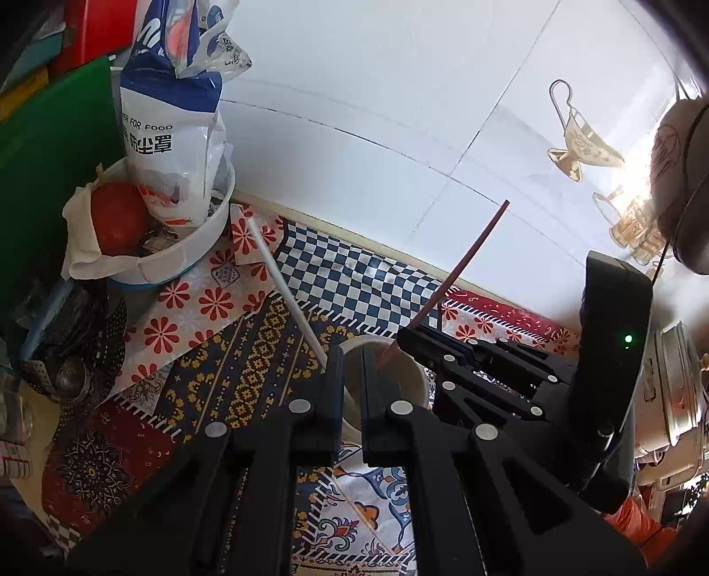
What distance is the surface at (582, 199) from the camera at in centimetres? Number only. 21.7
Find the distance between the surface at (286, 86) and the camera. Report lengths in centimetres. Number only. 21.1
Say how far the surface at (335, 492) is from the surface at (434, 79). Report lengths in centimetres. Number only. 40.5
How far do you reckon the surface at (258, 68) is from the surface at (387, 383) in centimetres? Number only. 29.2
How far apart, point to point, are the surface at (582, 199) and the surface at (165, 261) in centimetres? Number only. 43.1
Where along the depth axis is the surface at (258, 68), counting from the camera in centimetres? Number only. 19.5
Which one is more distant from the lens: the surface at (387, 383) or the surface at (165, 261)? surface at (165, 261)
